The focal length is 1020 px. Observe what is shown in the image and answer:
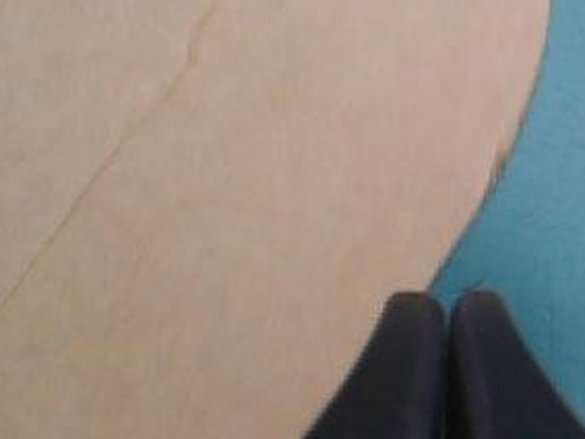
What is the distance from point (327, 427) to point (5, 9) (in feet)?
0.837

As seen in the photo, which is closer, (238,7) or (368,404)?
(368,404)

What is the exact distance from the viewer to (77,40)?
314 mm

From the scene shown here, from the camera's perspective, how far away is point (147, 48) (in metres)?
0.312

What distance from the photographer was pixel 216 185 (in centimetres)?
30.6

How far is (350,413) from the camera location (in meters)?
0.093

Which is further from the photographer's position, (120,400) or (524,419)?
(120,400)

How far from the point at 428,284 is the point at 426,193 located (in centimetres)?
2.6

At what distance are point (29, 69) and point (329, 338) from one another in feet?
0.391

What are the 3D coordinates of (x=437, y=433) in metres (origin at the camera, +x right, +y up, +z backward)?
(0.014, -0.020, -0.100)

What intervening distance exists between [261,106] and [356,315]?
6.7cm

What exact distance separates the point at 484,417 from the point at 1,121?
0.250m

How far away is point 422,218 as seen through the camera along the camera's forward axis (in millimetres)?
298

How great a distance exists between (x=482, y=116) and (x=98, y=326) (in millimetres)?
125

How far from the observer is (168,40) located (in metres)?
0.312

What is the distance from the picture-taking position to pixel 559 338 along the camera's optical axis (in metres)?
0.292

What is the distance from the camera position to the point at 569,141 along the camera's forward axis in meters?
0.293

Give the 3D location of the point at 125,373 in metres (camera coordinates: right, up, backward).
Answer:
(-0.046, -0.043, -0.306)

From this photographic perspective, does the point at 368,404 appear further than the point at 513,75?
No

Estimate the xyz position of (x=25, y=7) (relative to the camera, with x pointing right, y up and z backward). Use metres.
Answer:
(-0.079, 0.064, -0.316)

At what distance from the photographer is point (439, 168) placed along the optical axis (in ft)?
0.977
